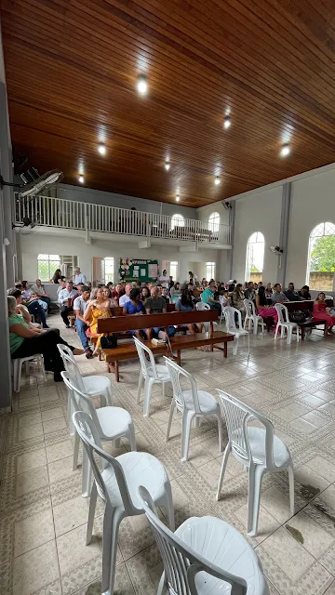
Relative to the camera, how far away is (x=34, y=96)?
475 cm

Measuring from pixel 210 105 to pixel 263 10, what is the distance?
6.42 feet

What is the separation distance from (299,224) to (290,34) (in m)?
6.31

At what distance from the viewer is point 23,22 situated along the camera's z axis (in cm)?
330

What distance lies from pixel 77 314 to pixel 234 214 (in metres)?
9.20

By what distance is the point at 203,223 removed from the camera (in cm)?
1195

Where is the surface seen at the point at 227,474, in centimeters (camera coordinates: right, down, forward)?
(44, 131, 189)

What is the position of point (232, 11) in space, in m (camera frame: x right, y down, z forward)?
(0.81, -3.56, 3.19)

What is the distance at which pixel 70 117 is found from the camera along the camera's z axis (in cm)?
545

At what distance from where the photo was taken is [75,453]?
1.94m

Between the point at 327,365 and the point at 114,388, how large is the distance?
3.44 m

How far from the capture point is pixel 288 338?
5.77m

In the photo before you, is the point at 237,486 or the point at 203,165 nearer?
the point at 237,486

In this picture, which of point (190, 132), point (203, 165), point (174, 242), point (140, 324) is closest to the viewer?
point (140, 324)

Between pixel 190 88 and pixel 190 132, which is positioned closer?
pixel 190 88

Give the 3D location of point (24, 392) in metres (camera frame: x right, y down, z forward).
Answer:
(-1.76, 1.17, 3.15)

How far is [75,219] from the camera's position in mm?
8945

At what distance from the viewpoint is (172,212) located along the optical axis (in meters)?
13.2

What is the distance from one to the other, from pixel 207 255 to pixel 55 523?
41.4ft

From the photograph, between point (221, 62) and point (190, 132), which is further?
point (190, 132)

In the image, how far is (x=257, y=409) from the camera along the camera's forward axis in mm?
2768

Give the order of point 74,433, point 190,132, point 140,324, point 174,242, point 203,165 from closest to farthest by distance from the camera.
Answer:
point 74,433
point 140,324
point 190,132
point 203,165
point 174,242

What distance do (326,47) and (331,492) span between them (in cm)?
545
